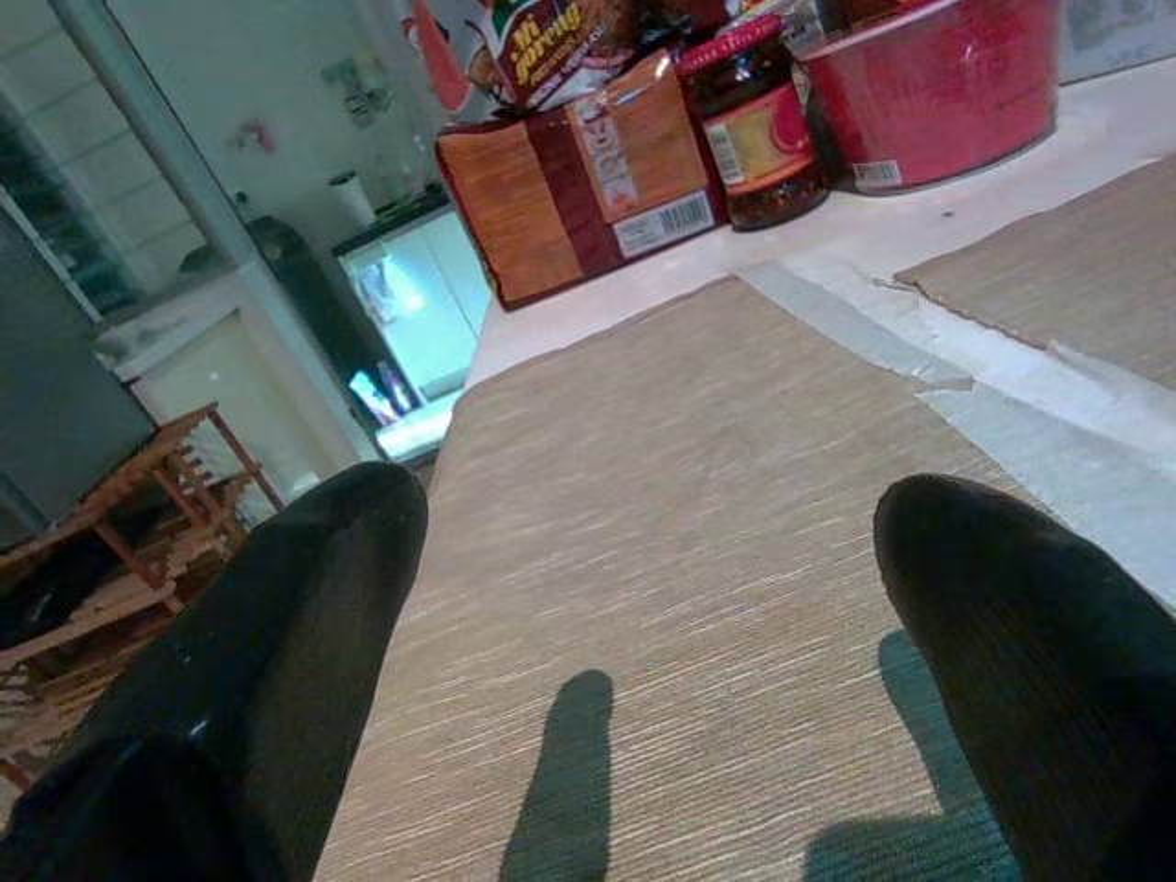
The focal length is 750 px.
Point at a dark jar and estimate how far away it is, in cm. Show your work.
Pixel: (737, 74)
Opposite edges: (708, 141), (800, 109)
Size in pixels = √((800 − 708)² + (141 − 109)²) = 97 px
Actual size ≈ 5.4 cm
Depth = focal length × actual size / size in pixels = 750 × 5.4 / 97 = 41.8 cm
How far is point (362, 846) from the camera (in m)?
0.159
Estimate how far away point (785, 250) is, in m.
0.396
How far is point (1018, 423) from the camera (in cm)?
18.9
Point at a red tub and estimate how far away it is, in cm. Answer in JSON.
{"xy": [941, 90], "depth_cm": 35.8}
